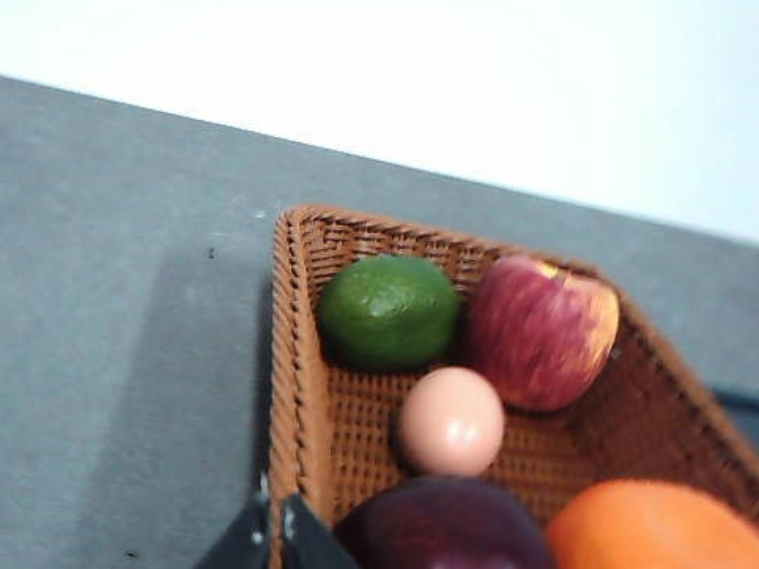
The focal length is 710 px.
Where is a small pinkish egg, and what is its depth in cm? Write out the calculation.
Position in the image: (451, 421)
Opposite edges: (397, 421), (504, 421)
Size in the image = 504 - 397 = 107 px
Actual size ≈ 4.4 cm
Distance = focal length · actual size / size in the image = 710 · 4.4 / 107 = 29.2 cm
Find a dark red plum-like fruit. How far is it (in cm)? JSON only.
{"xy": [463, 568], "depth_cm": 19.4}
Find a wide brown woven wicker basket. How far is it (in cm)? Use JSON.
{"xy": [301, 361], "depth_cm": 26.2}
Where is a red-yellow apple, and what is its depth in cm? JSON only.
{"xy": [544, 331], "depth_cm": 33.2}
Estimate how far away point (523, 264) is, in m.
0.353
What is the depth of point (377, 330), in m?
0.336
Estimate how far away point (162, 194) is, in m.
0.530
